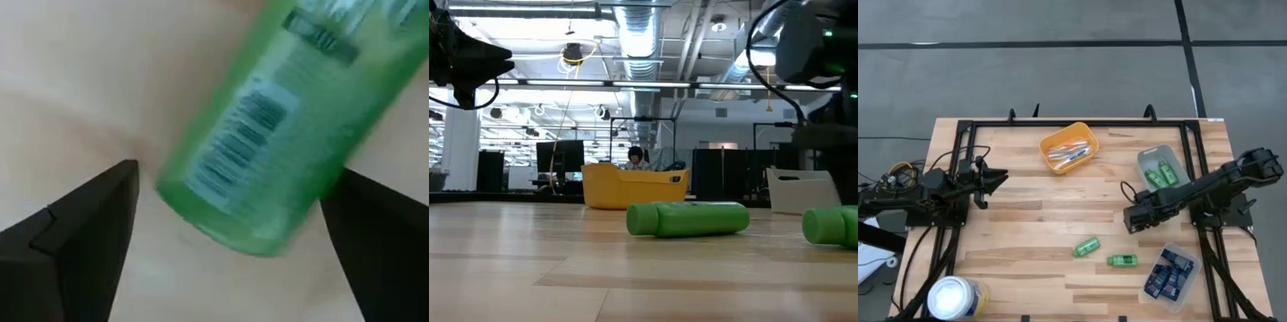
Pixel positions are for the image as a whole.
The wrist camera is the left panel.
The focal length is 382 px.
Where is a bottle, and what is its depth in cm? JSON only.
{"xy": [322, 75], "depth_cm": 7.5}
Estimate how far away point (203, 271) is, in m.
0.12
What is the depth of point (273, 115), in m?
0.08
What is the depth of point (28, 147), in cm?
10.9
